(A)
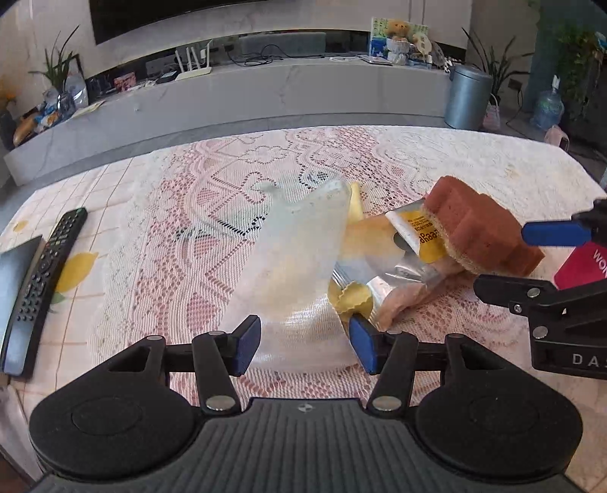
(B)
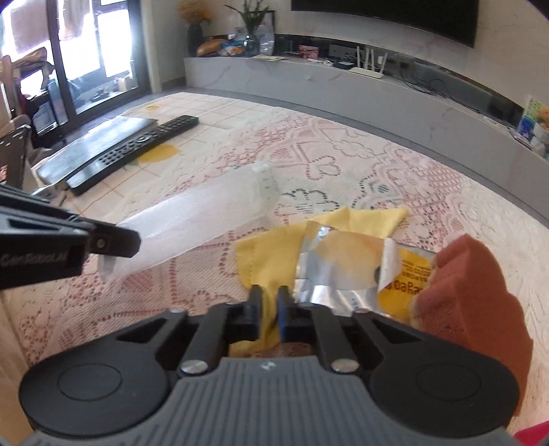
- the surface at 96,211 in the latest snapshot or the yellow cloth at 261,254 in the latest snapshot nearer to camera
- The yellow cloth at 261,254 in the latest snapshot.
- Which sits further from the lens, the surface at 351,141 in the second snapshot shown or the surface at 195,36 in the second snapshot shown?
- That would be the surface at 195,36 in the second snapshot shown.
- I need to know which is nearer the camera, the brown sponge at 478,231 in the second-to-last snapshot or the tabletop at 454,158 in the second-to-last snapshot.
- That's the brown sponge.
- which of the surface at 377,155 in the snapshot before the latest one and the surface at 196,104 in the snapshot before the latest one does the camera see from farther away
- I think the surface at 196,104 in the snapshot before the latest one.
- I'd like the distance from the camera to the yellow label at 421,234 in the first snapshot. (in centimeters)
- Approximately 18.2 cm.
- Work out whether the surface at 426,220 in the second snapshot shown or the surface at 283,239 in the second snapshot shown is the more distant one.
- The surface at 426,220 in the second snapshot shown is deeper.
